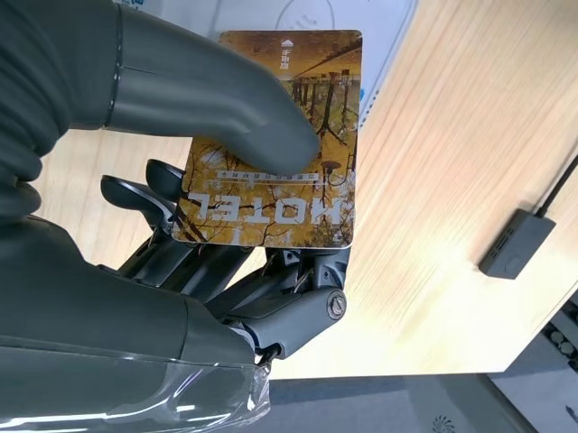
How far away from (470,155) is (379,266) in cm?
10.9

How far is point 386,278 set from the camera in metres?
0.32

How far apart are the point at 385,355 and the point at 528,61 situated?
0.29 metres

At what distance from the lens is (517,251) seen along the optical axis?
0.35m

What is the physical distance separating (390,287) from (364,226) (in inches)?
3.08

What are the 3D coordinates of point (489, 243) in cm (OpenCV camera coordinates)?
(18.4, 2.5, 34.8)

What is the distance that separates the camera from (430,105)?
0.25 meters

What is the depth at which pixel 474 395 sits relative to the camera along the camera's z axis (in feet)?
4.26

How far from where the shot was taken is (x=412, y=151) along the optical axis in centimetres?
26.2

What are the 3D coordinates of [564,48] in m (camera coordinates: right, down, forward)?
(0.192, -0.118, 0.261)

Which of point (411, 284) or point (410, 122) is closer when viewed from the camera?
point (410, 122)

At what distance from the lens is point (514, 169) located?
30.8 centimetres

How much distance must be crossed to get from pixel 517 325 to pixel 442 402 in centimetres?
99.2

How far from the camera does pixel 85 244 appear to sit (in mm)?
223

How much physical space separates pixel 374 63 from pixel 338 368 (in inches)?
10.84

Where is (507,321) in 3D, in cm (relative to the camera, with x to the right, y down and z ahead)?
(25.7, 12.4, 44.3)

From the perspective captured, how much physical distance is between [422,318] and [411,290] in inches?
1.94

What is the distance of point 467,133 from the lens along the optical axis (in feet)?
0.89

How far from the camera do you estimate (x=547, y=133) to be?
30.1 centimetres

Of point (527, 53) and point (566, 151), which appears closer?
point (527, 53)

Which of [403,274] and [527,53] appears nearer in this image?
[527,53]
